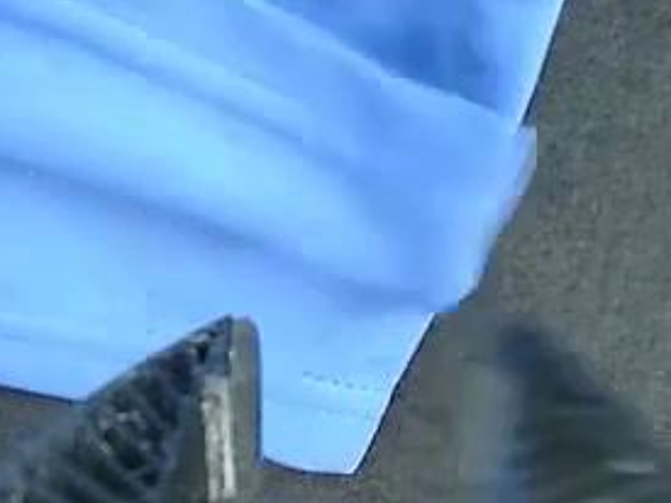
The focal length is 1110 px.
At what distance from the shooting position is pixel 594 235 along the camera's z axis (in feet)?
0.660

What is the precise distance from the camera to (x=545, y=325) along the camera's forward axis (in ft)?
0.686

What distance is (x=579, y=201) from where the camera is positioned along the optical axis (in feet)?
0.650

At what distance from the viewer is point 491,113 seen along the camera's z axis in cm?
16.8

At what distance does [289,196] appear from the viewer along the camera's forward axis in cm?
17.1

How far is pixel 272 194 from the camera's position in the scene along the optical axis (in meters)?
0.171

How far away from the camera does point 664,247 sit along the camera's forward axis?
0.666ft

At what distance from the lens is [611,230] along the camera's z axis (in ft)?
0.659

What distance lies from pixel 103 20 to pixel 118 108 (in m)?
0.013

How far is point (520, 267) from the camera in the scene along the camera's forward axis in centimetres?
20.3

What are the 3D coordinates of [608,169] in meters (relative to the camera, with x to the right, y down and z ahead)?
(0.048, -0.014, 0.195)

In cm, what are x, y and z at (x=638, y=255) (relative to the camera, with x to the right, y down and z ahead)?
(5.5, 0.1, 20.3)

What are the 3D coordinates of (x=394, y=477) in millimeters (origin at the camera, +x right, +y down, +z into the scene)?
(11, 45, 224)
